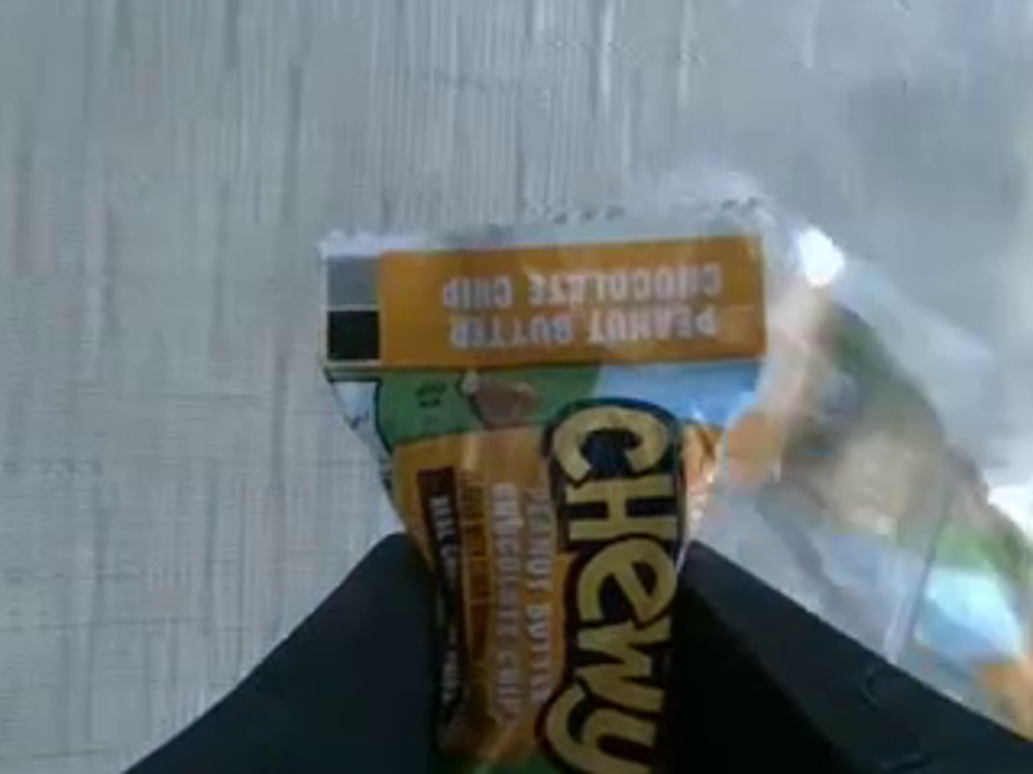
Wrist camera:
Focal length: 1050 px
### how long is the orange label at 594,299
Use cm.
Around 3.0 cm long.

